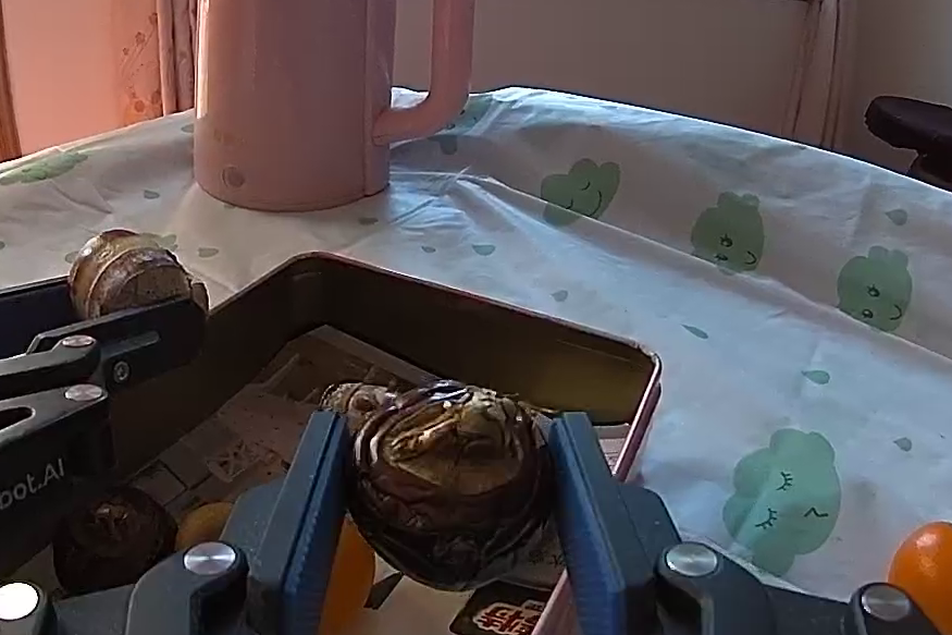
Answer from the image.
The orange located at x=939, y=566 and the dark wrinkled round fruit located at x=449, y=488: which one is nearer to the camera?
A) the orange
B) the dark wrinkled round fruit
B
How far does the camera sit from the pink kettle located at x=299, y=119?
A) 39.5 centimetres
B) 98.2 centimetres
C) 154.7 centimetres
D) 62.3 centimetres
A
From this photo, how wide is the dark wrinkled round fruit located at x=449, y=488?
A) 14.5 centimetres
B) 7.1 centimetres
C) 3.5 centimetres
C
Roughly how far is the pink kettle located at x=299, y=119 from the dark wrinkled round fruit located at x=449, y=488 in the actual scene?
A) 32.9 centimetres
B) 65.6 centimetres
C) 8.3 centimetres
D) 16.5 centimetres
A
